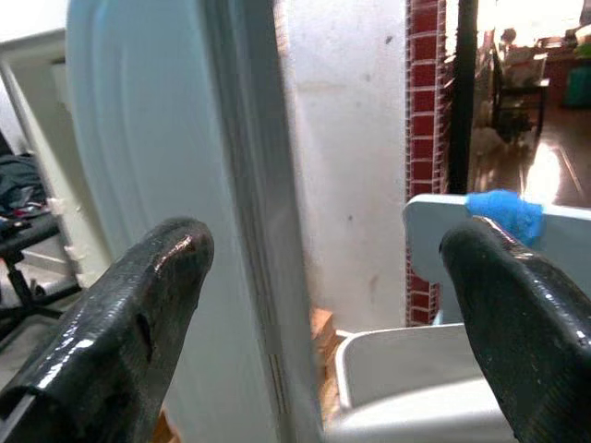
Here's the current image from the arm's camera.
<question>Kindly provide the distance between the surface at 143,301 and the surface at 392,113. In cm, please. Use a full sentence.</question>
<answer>Measured point to point, the surface at 143,301 and the surface at 392,113 are 85.8 cm apart.</answer>
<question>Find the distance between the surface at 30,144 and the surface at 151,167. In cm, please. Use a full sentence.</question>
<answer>The surface at 30,144 and the surface at 151,167 sit about 77.7 cm from each other.</answer>
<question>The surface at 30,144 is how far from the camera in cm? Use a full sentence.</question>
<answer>In this image, the depth of the surface at 30,144 is roughly 81.3 cm.</answer>
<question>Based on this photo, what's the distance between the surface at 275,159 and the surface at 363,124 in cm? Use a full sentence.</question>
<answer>The surface at 363,124 lies at a distance from the surface at 275,159 of about 70.0 cm.</answer>
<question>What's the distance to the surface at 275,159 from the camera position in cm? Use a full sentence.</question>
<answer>The camera depth at the surface at 275,159 is 23.0 cm.</answer>
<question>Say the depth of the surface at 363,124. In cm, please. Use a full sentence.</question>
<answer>The camera is separated from the surface at 363,124 by 88.2 cm.</answer>
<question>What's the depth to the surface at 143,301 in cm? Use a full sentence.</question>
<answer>The estimated depth of the surface at 143,301 from the camera is 6.4 cm.</answer>
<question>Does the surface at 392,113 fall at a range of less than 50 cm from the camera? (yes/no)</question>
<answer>No</answer>
